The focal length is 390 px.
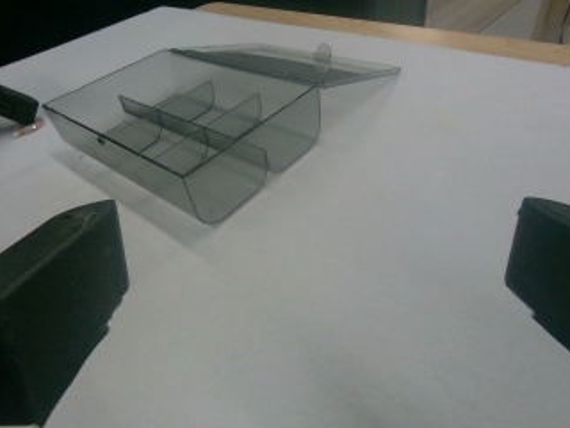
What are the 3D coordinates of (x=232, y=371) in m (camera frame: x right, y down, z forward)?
(-0.023, 0.070, 0.171)

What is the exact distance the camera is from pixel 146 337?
0.623 feet

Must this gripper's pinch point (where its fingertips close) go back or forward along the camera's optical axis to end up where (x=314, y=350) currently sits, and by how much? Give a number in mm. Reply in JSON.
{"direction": "forward", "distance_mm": 61}

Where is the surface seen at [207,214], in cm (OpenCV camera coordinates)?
(-4.6, 0.0, 23.1)

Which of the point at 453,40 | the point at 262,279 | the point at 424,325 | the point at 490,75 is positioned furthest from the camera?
the point at 453,40

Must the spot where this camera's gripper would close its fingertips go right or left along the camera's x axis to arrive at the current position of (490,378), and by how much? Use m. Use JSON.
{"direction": "right", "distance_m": 0.073}

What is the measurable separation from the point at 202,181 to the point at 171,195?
32 mm

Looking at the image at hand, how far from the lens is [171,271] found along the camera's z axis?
218 millimetres

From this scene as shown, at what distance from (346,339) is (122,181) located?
0.208 meters

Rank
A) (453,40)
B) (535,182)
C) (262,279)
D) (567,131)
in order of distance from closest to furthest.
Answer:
(262,279), (535,182), (567,131), (453,40)

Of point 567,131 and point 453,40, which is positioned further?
point 453,40

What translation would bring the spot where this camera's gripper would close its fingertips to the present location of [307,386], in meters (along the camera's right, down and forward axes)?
(0.000, 0.066, 0.050)

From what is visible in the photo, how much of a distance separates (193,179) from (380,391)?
0.452 ft

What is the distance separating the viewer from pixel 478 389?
15.1 centimetres

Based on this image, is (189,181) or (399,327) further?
(189,181)

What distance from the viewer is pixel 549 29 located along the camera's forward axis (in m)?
1.275

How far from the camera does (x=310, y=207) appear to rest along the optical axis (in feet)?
0.799

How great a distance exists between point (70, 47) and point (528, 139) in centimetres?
59.2

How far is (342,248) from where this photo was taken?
215 millimetres

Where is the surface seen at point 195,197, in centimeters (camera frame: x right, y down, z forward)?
(-5.0, -1.0, 21.7)

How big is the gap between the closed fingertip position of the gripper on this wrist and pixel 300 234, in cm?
11.5

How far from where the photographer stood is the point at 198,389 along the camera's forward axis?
0.167 metres

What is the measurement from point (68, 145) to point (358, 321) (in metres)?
0.302

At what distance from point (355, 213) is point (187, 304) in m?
0.109

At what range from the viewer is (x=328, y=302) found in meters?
0.191

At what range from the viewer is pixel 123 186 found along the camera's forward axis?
0.287 metres

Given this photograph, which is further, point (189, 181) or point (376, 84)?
point (376, 84)
